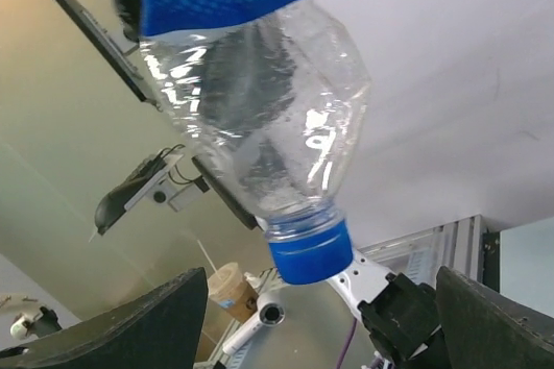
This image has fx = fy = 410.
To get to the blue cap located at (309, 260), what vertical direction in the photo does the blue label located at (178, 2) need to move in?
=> down
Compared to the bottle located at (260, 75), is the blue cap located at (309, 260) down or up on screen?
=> down
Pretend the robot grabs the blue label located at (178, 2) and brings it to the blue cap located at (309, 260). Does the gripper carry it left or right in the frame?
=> right
